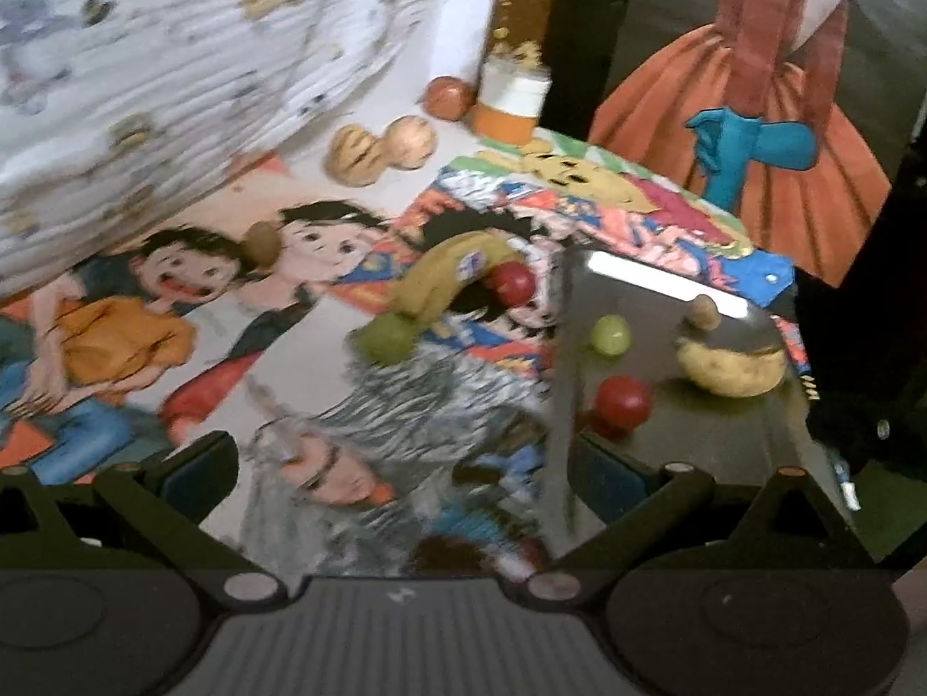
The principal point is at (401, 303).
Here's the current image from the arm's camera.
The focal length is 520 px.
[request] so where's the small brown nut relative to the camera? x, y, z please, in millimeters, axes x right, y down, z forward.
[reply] (228, 1, 343)
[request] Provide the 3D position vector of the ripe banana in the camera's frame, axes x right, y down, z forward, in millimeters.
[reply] (208, 37, 277)
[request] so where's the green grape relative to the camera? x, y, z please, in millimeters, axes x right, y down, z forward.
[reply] (129, 16, 302)
